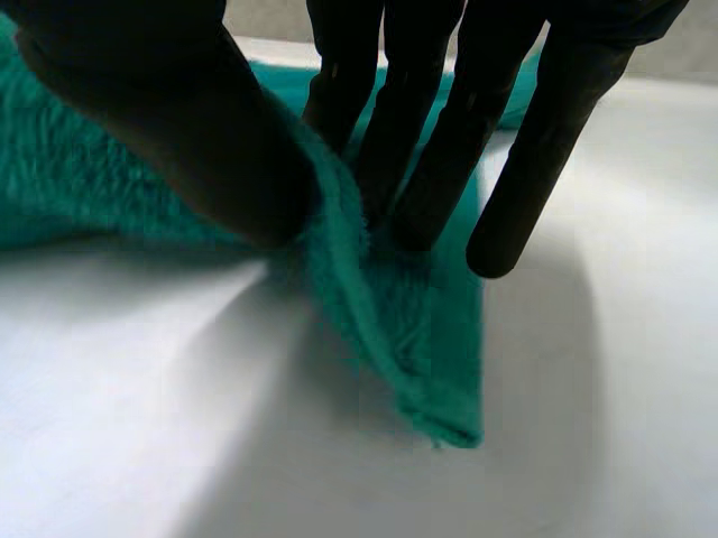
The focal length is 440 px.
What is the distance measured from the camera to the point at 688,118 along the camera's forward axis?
0.35 meters

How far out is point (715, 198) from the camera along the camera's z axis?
0.21 metres

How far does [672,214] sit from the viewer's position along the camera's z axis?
19.0 centimetres

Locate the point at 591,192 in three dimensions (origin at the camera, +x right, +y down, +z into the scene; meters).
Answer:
(0.110, -0.034, 0.204)

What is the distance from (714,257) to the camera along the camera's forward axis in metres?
0.16

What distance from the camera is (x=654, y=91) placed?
45.4cm

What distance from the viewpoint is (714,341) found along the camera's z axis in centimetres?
12.9

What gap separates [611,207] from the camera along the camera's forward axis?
0.19 metres

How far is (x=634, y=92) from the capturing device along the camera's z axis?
1.436 feet

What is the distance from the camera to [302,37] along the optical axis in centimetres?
62.5
